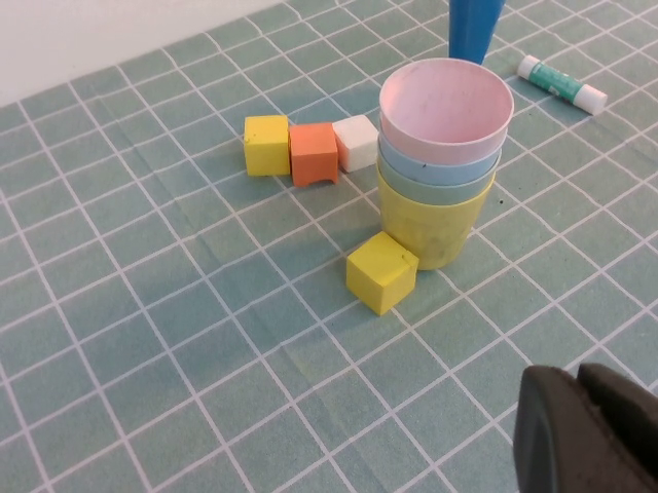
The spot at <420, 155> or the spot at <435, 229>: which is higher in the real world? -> spot at <420, 155>
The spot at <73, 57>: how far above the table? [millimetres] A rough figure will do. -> 20
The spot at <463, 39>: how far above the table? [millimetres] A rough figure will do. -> 71
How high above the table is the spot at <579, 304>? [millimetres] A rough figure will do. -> 0
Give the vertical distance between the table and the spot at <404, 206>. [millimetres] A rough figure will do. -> 81
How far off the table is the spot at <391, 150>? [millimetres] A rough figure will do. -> 118
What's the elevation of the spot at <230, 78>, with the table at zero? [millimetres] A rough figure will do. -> 0
